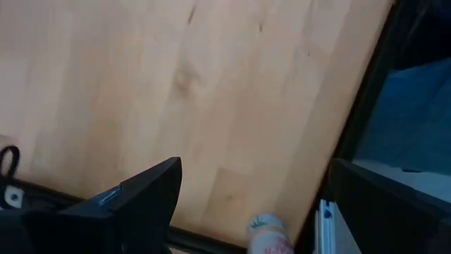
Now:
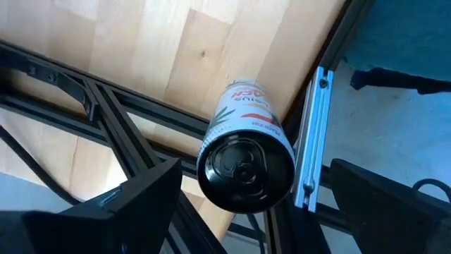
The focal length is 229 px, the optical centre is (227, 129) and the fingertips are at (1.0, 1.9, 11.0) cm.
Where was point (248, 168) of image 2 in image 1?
out of view
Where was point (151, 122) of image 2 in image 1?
[185, 252]
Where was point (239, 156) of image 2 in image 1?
out of view
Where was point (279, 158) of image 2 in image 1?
out of view
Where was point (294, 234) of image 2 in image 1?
out of view
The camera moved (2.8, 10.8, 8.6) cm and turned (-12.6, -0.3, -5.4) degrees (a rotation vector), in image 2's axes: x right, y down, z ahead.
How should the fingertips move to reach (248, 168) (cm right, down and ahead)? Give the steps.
Match in image 1: out of view, so can't triangulate
Estimated depth: about 13.4 cm
Right of the camera = (x - centre x) * depth / focal length = (248 - 227) * 13.4 / 229 = 1.2 cm
Down from the camera = (y - centre y) * depth / focal length = (168 - 129) * 13.4 / 229 = 2.3 cm
From the fingertips = (right, down, depth) - fingertips = (1.2, 2.3, 13.4) - (1.0, 1.9, 11.0) = (0.2, 0.4, 2.4) cm
Is that point where the fingertips would close? no
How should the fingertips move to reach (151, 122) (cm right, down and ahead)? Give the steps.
Match in image 1: (185, 252)
Lens distortion: small
With the camera's turn undone = (185, 252) rotated by (12.6, 0.3, 5.4) degrees = (182, 189)
Disparity in y = 189 - 122 = 67 px
Pixels from centre = 189 - 129 = 60 px
Depth = (focal length * move down - pixels from centre * move ahead) / disparity = (229 * 10.8 - 60 * 8.6) / 67 = (2473.2 - 516) / 67 = 1957.2 / 67 = 29.2 cm
Right of the camera = (x - centre x) * depth / focal length = (151 - 227) * 29.2 / 229 = -9.7 cm
Down from the camera = (y - centre y) * depth / focal length = (122 - 129) * 29.2 / 229 = -0.9 cm
From the fingertips = (right, down, depth) - fingertips = (-9.7, -0.9, 29.2) - (1.0, 1.9, 11.0) = (-10.7, -2.8, 18.2) cm
Is that point where the fingertips would close? no
